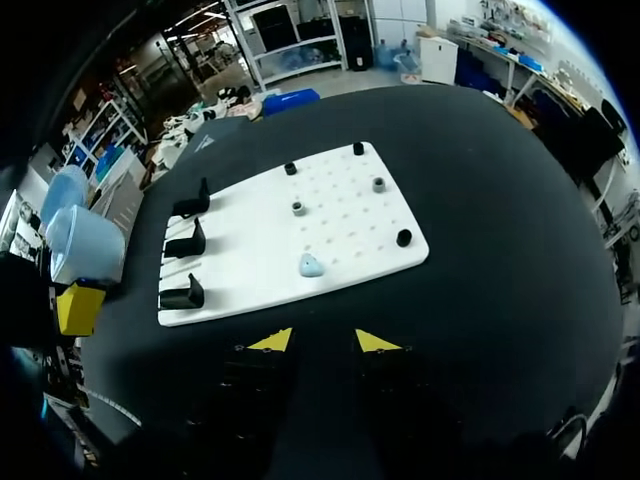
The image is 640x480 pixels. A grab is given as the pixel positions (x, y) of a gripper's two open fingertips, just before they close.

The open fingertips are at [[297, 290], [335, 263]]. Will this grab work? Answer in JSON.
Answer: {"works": true}

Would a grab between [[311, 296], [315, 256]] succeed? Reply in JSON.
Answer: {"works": true}

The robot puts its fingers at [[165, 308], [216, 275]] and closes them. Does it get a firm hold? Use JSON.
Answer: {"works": true}

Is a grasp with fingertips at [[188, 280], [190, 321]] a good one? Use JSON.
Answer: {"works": true}

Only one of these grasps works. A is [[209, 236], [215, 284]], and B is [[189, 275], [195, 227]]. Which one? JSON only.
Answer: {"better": "B", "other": "finger_hits_object"}

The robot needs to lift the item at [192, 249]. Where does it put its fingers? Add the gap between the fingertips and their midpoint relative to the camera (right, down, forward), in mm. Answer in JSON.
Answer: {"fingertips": [[169, 261], [219, 238]], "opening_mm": 83, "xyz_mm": [-149, 0, 204]}

